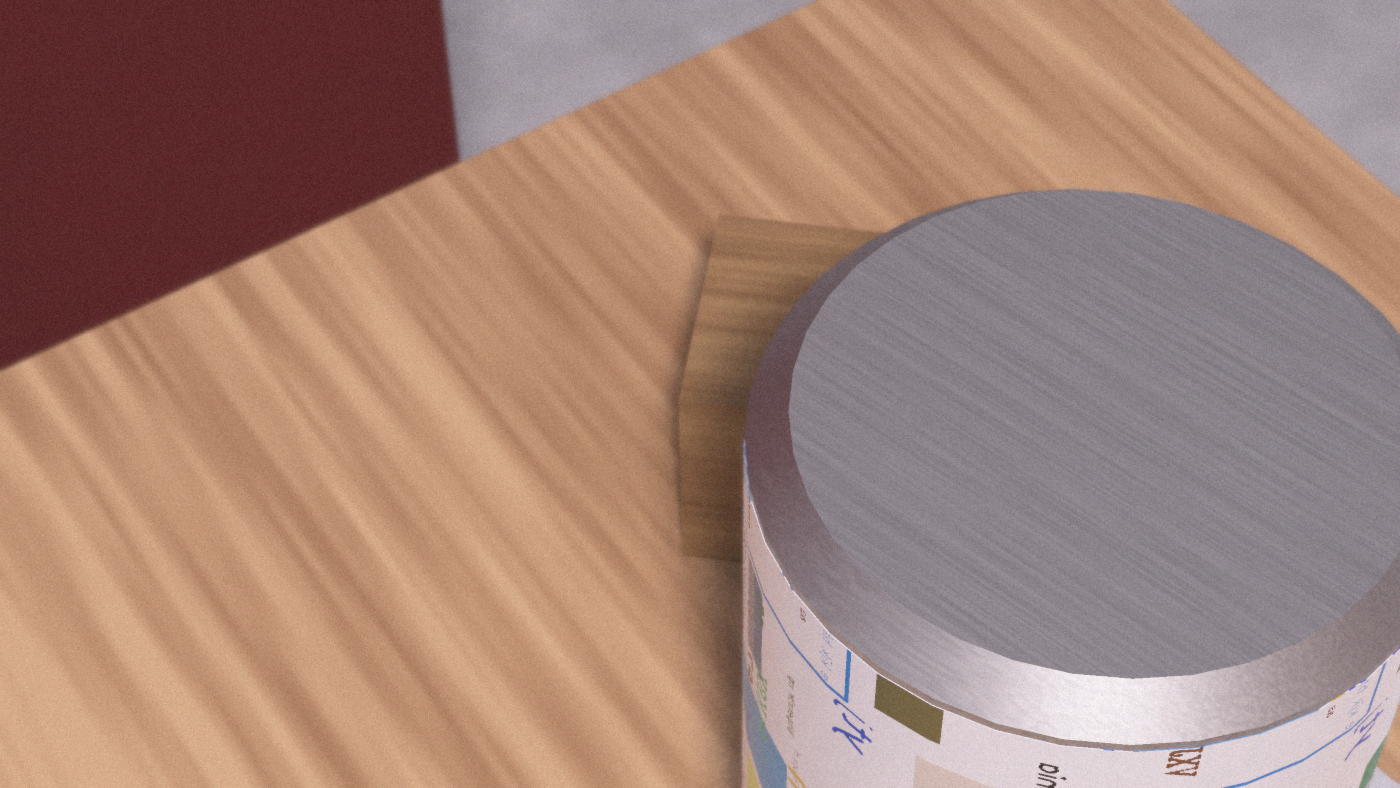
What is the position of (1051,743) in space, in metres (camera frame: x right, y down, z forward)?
(0.030, 0.030, 0.217)

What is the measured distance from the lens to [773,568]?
23.1 cm

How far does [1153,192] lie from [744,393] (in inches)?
4.19

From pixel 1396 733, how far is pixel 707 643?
0.319ft

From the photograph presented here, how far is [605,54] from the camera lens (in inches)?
56.24

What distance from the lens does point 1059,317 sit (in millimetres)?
241

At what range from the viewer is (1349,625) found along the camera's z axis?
219 millimetres

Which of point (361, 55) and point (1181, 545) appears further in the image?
point (361, 55)

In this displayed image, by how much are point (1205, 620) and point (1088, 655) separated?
0.036ft

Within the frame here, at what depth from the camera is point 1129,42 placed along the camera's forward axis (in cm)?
44.6

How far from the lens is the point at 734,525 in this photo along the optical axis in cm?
36.8

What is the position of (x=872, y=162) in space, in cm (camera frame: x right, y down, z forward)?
(2.9, -3.9, 42.8)

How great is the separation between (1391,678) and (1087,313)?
44 millimetres

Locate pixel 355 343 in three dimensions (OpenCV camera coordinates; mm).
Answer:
(-54, -8, 403)

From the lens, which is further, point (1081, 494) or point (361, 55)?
point (361, 55)

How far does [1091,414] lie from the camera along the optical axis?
9.20 inches

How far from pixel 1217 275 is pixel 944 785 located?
0.057 metres

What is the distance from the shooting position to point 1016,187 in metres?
0.424

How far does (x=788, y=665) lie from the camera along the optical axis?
23.7cm
